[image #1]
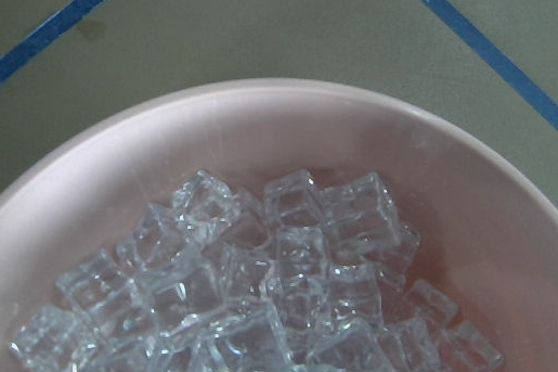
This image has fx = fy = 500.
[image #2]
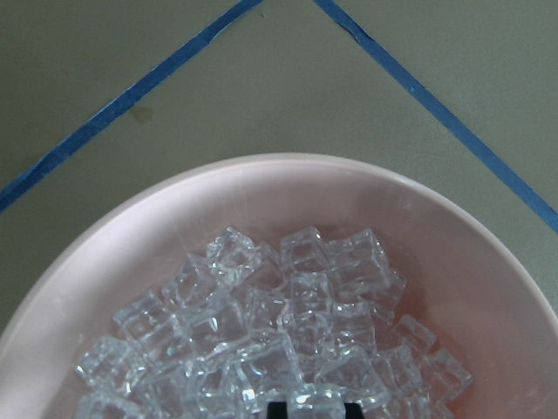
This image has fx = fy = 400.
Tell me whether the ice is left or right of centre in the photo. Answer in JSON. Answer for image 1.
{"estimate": "left"}

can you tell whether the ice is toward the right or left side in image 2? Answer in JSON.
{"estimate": "left"}

